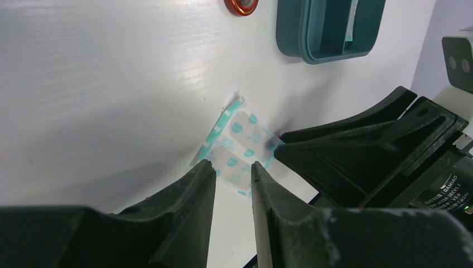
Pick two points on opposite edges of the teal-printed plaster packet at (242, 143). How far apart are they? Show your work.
Actual size ≈ 5.9 cm
Edges: (220, 179), (258, 120)
Size in pixels = √((258 − 220)² + (179 − 120)²) = 70 px
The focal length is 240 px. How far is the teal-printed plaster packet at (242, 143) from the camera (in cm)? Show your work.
Distance from the camera = focal length × actual size ÷ size in pixels = 240 × 5.9 ÷ 70 = 20.2 cm
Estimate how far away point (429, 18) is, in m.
0.56
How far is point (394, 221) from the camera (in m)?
0.03
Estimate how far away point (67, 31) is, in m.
0.10
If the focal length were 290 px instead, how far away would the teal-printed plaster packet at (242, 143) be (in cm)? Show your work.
Distance from the camera = focal length × actual size ÷ size in pixels = 290 × 5.9 ÷ 70 = 24.4 cm
